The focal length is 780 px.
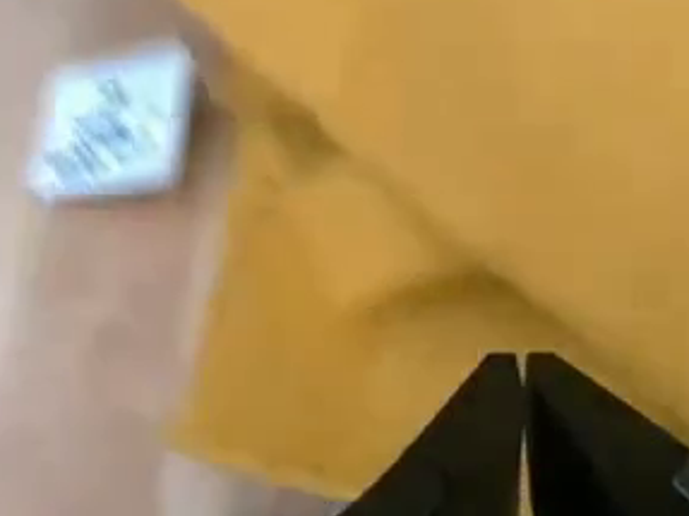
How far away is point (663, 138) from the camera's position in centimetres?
14.6

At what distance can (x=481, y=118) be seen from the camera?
15.7 cm

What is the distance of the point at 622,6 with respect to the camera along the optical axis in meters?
0.157

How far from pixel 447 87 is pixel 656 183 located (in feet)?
0.154

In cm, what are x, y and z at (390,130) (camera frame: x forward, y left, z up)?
(16.0, -1.0, 2.6)

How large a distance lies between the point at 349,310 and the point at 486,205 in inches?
1.38

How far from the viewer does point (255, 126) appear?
178mm

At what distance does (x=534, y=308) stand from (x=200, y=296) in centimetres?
7.3

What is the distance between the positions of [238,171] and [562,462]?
116 millimetres

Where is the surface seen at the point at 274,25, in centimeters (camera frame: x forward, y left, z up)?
(17.0, 1.4, 5.0)

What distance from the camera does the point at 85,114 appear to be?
0.644 feet

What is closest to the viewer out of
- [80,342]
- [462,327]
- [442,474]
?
[442,474]

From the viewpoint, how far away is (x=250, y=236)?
0.553 ft

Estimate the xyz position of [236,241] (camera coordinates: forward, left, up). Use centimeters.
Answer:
(16.9, 2.2, 0.4)

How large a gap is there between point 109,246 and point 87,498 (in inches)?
2.17

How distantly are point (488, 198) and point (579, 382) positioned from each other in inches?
2.59

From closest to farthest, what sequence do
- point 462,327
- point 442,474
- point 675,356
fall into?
point 442,474, point 675,356, point 462,327

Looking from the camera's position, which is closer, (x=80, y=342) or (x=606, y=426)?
(x=606, y=426)

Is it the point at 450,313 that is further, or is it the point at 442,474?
the point at 450,313

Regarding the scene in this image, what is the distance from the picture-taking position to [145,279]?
7.11 inches

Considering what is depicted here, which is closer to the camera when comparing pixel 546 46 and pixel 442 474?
pixel 442 474

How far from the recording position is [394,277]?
0.509ft

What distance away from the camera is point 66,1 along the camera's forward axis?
0.211 m
